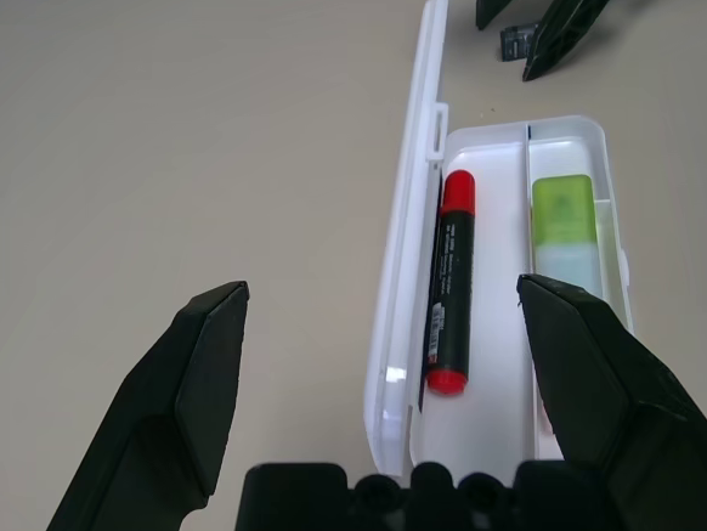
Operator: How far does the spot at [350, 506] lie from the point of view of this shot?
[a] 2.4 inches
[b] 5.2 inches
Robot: a
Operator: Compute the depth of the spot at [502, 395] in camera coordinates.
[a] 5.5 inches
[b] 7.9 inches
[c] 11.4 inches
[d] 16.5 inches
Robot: b
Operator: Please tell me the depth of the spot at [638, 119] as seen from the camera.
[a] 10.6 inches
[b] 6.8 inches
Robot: a
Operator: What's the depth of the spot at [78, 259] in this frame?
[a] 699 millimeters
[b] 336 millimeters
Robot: b
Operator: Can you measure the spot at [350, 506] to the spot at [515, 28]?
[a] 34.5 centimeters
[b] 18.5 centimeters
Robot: a
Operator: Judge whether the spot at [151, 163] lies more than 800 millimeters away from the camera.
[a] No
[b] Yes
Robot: a
